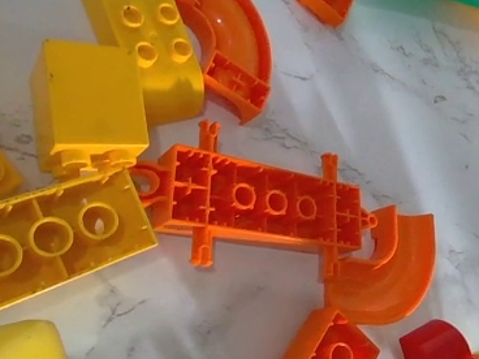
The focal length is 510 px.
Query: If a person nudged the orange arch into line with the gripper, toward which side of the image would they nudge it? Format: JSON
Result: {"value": "left"}
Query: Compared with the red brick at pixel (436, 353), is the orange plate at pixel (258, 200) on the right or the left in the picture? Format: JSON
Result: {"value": "left"}
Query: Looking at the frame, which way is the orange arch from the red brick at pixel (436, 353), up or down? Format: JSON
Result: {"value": "up"}
